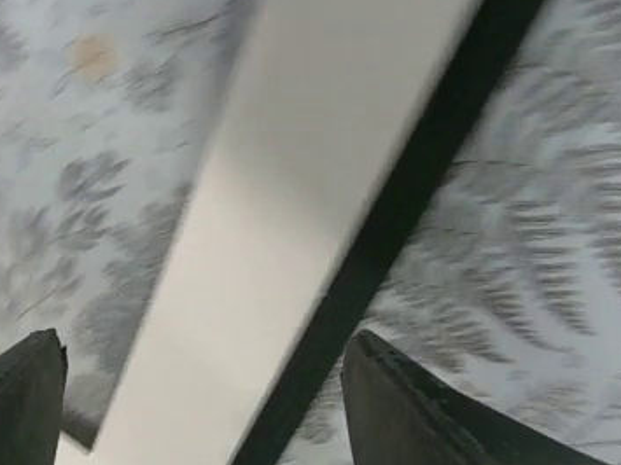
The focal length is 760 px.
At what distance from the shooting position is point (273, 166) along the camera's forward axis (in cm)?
23.9

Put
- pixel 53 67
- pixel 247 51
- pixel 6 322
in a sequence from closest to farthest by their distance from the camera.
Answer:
pixel 247 51 → pixel 53 67 → pixel 6 322

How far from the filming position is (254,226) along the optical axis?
24.9 centimetres

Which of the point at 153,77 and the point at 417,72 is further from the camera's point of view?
the point at 153,77

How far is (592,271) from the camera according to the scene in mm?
226

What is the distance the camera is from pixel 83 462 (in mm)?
317

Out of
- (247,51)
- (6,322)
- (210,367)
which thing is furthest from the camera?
(6,322)

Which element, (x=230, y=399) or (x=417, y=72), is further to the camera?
(x=230, y=399)

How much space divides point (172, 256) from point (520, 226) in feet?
0.376

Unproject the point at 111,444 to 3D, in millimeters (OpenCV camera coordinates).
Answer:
(-84, 89, 307)

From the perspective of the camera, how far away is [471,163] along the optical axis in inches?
8.76

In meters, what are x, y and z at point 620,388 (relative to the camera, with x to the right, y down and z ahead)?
(0.091, 0.047, 0.238)

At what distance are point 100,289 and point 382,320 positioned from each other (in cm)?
10.6

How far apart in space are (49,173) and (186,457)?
0.402 ft

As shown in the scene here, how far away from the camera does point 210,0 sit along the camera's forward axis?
0.223 meters

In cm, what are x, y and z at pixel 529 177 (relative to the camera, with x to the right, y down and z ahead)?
(5.9, -1.5, 22.0)

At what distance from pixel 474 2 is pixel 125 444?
8.44 inches

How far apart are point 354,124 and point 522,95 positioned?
0.046 metres

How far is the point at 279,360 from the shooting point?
0.867 feet

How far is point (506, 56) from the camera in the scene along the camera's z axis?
20.2cm

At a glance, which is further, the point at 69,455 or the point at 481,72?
the point at 69,455

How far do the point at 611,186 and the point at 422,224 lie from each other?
0.168 ft

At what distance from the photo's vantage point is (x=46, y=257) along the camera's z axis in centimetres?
28.0
